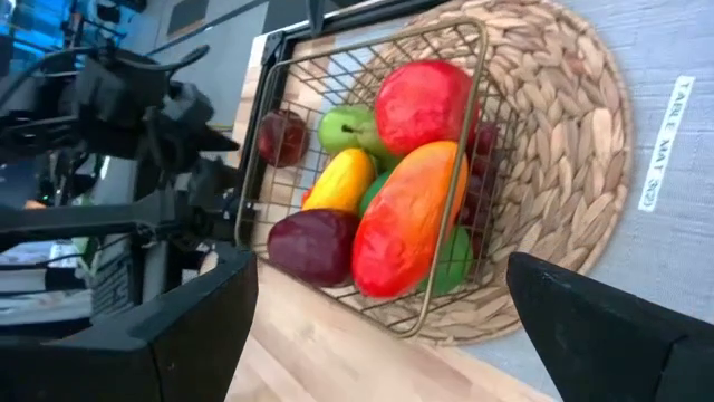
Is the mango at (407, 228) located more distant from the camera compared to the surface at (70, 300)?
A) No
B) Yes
A)
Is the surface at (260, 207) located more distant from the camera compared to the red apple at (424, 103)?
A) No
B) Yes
B)
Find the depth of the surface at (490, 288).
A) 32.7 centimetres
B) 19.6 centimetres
A)
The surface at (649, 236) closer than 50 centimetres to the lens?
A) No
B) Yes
B)
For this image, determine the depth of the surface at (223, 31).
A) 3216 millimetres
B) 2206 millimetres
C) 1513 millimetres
A)
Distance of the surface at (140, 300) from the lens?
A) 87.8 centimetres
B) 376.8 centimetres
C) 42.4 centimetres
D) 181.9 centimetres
A)
